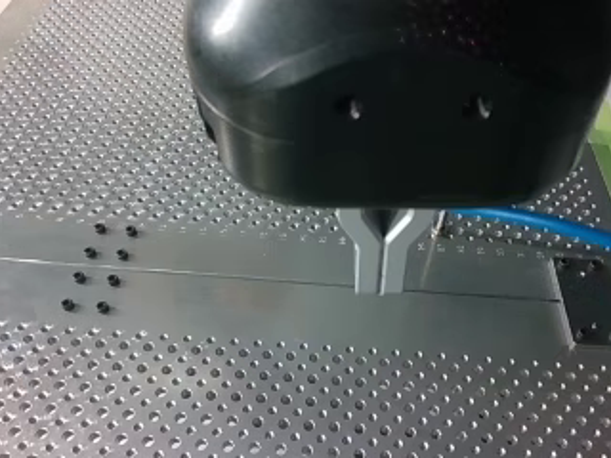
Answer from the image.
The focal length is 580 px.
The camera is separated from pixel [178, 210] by 0.60 metres.
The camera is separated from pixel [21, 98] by 0.72 metres.
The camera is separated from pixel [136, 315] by 0.52 metres.
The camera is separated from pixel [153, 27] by 0.84 metres.
